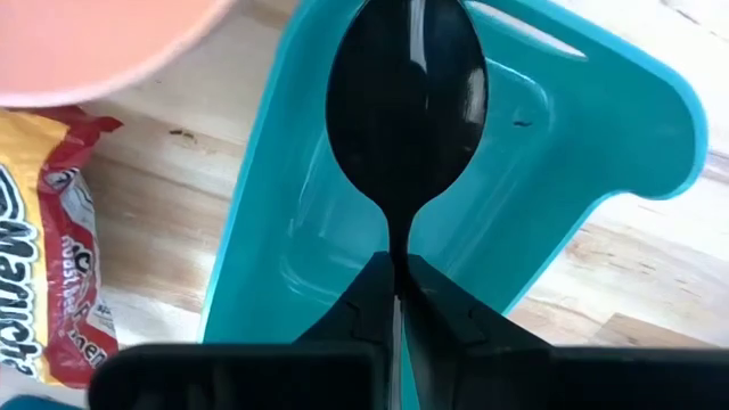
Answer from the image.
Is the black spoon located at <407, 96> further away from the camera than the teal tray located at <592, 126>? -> no
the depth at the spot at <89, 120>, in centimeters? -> It's roughly 12.6 cm from the lens.
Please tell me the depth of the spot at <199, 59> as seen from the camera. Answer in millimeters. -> Roughly 140 mm.
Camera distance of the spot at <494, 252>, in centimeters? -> Estimated at 14.8 cm.
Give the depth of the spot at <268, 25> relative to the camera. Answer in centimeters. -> Depth: 13.3 cm.
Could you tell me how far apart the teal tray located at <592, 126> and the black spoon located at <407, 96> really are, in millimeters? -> Around 67 mm, point to point.
